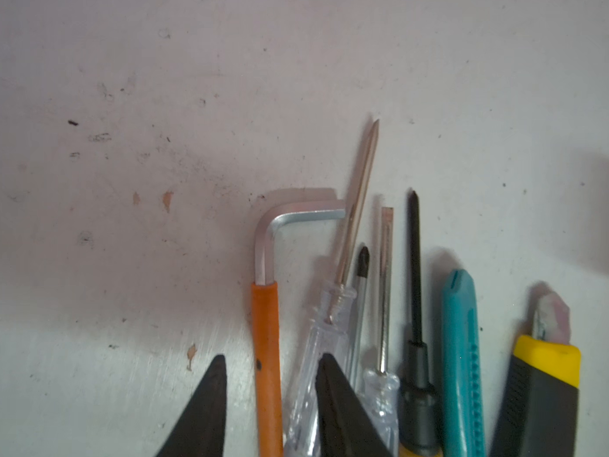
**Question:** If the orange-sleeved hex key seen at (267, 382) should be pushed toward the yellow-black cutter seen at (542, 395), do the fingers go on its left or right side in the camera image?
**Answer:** left

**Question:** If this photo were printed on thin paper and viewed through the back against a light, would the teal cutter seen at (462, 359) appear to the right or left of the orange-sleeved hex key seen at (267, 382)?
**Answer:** left

